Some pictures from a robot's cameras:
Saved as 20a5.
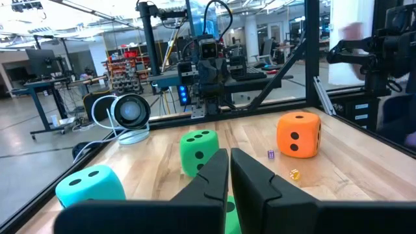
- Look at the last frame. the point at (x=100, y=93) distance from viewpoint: 3.7 meters
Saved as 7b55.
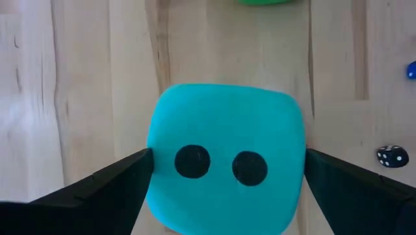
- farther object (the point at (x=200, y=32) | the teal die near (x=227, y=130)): The point at (x=200, y=32)
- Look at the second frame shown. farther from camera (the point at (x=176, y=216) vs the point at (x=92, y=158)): The point at (x=92, y=158)
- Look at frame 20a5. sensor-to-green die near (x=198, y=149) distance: 0.4 meters
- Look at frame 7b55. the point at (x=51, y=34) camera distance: 0.2 meters
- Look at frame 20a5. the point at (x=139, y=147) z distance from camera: 0.6 meters
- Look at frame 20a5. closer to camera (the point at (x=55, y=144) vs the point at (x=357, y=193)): The point at (x=357, y=193)
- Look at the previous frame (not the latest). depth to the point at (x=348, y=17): 3.2 meters
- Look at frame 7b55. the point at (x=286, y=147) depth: 0.1 meters
